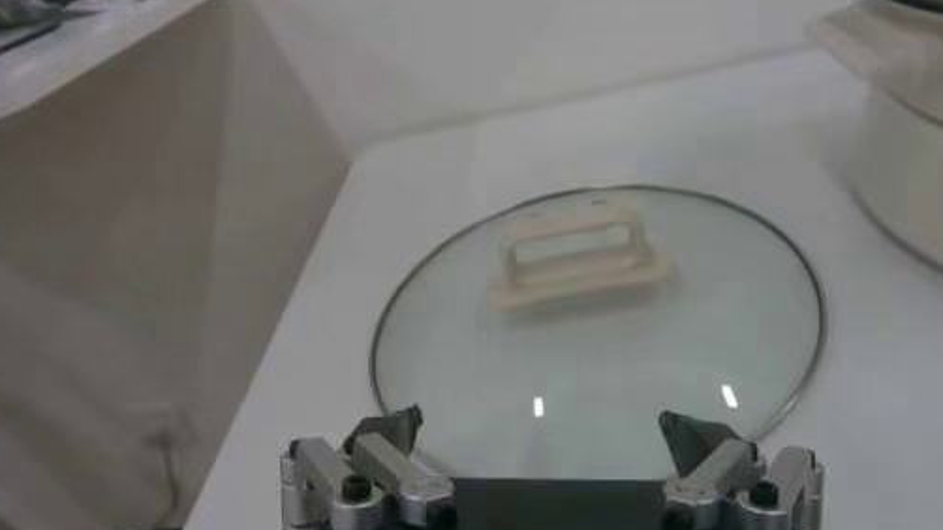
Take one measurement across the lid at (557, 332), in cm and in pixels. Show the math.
Actual span ≈ 27.8 cm
Endpoints: (376, 332), (823, 332)
Span in the image = 823 - 376 = 447 px
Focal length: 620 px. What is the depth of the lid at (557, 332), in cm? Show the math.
Depth = focal length * actual span / span in the image = 620 * 27.8 / 447 = 38.6 cm
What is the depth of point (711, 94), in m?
0.606
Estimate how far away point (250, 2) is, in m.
0.624
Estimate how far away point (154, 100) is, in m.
0.683
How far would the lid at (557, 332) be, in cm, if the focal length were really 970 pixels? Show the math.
Depth = focal length * actual span / span in the image = 970 * 27.8 / 447 = 60.3 cm
